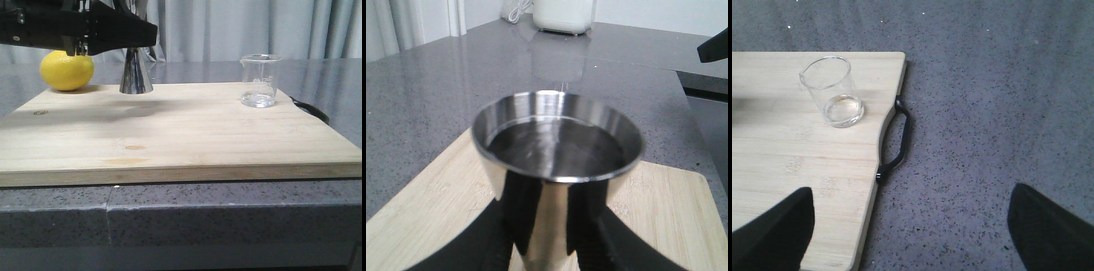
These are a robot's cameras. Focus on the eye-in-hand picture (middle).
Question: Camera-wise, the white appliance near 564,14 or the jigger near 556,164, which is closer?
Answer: The jigger.

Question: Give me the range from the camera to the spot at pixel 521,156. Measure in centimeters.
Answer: 9.6cm.

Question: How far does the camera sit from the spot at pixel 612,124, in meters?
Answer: 0.087m.

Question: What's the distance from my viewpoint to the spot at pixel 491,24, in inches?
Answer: 39.0in.

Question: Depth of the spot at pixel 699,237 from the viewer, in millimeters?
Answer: 233mm.

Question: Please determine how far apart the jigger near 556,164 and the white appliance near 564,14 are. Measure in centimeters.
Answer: 88.5cm.

